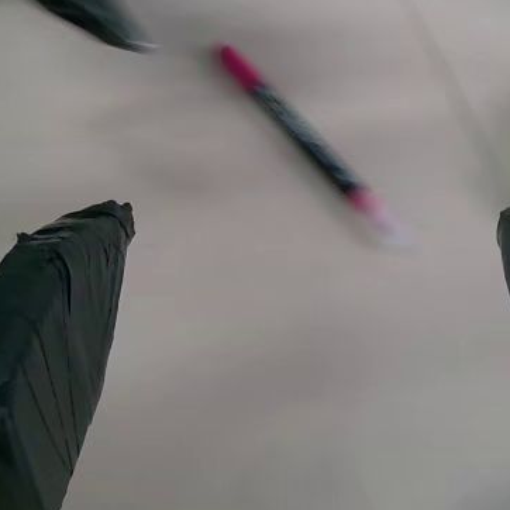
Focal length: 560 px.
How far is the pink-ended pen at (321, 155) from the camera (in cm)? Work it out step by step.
Physical span: about 13.9 cm
Endpoints: (221, 47), (404, 244)
Span in pixels = sqrt((404 - 221)^2 + (244 - 47)^2) = 269 px
Depth = focal length * physical span / span in pixels = 560 * 13.9 / 269 = 28.9 cm
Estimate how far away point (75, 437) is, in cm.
7.4
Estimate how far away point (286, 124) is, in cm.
28.1
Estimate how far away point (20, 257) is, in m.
0.073
